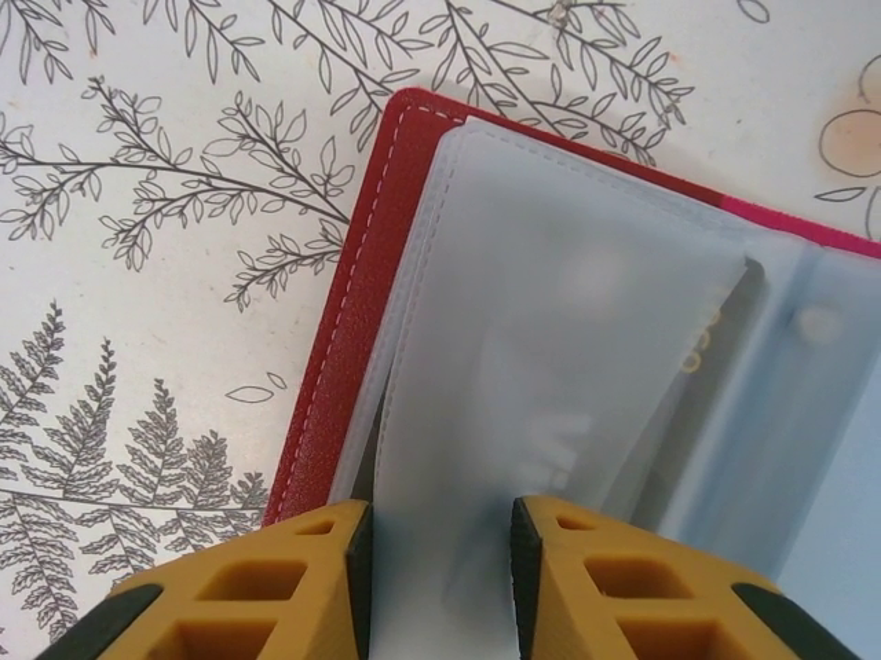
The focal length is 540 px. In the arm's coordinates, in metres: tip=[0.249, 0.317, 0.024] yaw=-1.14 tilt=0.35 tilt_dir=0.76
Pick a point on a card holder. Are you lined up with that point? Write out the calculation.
Card holder: pixel (337, 358)
Where the gripper would land: (446, 521)
Gap right in the image ≈ -0.021 m
Gap up in the image ≈ 0.027 m
Image right, in the arm's axes = (cos(yaw), sin(yaw)) = (cos(-1.14), sin(-1.14)) = (0.418, -0.909)
Image up, in the arm's axes = (-sin(yaw), cos(yaw)) = (0.909, 0.418)
Move = gap right × image right + gap up × image up = -0.021 × (0.418, -0.909) + 0.027 × (0.909, 0.418) = (0.016, 0.030) m
Target = tip + move = (0.249, 0.317) + (0.016, 0.030) = (0.265, 0.347) m
Distance to move = √(0.016² + 0.030²) = 0.034 m
Lined up (within 0.02 m)? 0.034 ≥ 0.02, so no
